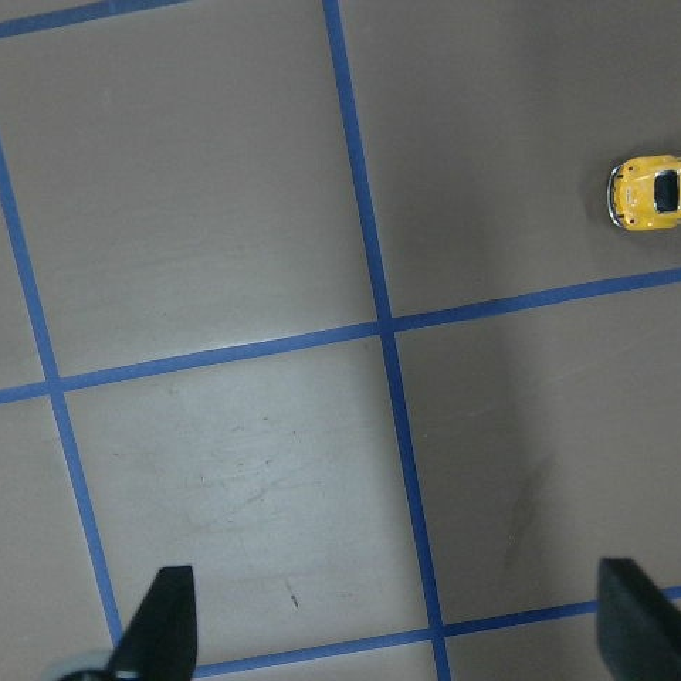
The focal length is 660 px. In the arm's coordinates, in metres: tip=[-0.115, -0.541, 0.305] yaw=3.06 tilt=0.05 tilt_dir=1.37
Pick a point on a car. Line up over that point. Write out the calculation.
Car: at (656, 192)
Where the gripper would land: (360, 356)
Offset right in the image: about 0.190 m
Offset up in the image: about 0.111 m
Image right, in the arm's axes = (cos(yaw), sin(yaw)) = (cos(3.06), sin(3.06)) = (-0.997, 0.082)
Image up, in the arm's axes = (-sin(yaw), cos(yaw)) = (-0.082, -0.997)
Move = offset right * image right + offset up * image up = 0.190 * (-0.997, 0.082) + 0.111 * (-0.082, -0.997) = (-0.199, -0.095) m
New position = tip + move = (-0.115, -0.541) + (-0.199, -0.095) = (-0.314, -0.636) m
Length of the move = sqrt((-0.199)^2 + (-0.095)^2) = 0.221 m
Lined up before moving (within 0.02 m)? 0.221 >= 0.02, so no
